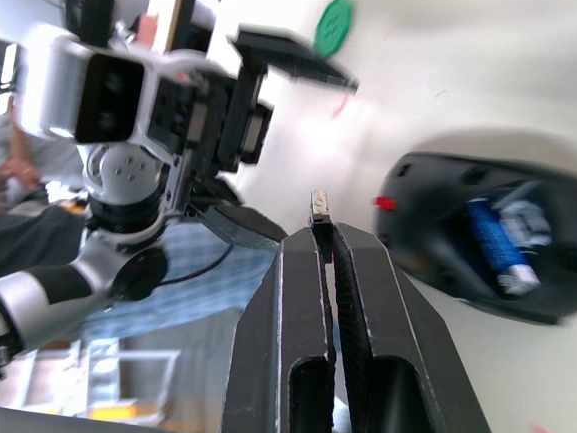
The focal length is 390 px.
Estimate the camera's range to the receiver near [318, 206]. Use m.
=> Depth: 0.113 m.
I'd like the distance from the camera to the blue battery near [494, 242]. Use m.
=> Depth: 0.138 m.
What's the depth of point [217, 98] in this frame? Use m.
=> About 0.188 m from the camera.
